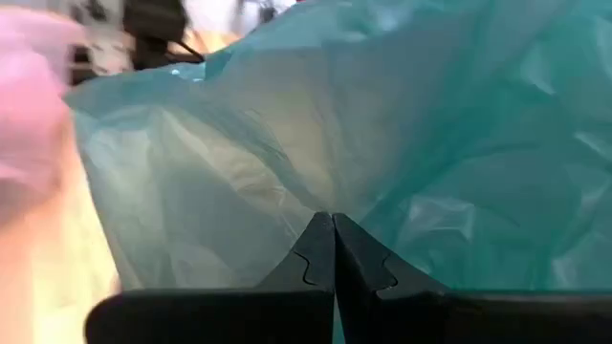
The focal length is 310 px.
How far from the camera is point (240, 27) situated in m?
2.238

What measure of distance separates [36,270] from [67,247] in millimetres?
33

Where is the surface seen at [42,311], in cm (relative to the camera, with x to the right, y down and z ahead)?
(-26.1, 13.4, 30.1)

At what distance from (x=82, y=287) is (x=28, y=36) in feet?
0.932

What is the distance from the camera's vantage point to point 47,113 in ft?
1.170

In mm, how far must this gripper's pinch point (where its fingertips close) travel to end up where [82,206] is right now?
390

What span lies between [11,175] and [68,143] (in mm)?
116

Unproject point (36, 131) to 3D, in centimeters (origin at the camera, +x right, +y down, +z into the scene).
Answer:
(-30.5, -4.9, 34.3)

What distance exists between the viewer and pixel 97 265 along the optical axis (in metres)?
0.344

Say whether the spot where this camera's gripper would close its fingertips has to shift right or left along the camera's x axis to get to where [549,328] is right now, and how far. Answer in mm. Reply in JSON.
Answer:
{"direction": "right", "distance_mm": 19}

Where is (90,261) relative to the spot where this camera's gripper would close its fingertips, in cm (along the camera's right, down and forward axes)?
(-25.4, 7.7, 23.3)

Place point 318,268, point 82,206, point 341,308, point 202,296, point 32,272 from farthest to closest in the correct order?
point 82,206 > point 32,272 > point 341,308 > point 318,268 > point 202,296

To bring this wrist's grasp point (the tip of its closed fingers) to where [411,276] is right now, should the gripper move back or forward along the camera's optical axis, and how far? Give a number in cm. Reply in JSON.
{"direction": "back", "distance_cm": 4.7}

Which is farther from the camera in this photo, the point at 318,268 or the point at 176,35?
the point at 176,35

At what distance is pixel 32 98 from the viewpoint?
33.5 cm

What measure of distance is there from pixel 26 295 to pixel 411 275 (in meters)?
0.396

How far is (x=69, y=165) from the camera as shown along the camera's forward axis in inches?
15.62

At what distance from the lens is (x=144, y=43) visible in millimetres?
475

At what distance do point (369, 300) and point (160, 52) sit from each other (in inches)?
21.18

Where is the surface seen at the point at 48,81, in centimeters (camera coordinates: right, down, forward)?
(-30.3, -10.9, 35.6)

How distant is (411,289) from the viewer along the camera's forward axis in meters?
0.058

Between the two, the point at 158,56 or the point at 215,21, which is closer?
the point at 158,56

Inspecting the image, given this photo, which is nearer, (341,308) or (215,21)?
(341,308)

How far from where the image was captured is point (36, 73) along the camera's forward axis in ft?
1.116

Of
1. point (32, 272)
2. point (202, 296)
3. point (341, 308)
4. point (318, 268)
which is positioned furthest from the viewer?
point (32, 272)

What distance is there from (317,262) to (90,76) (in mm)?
544

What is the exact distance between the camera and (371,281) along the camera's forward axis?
63 mm
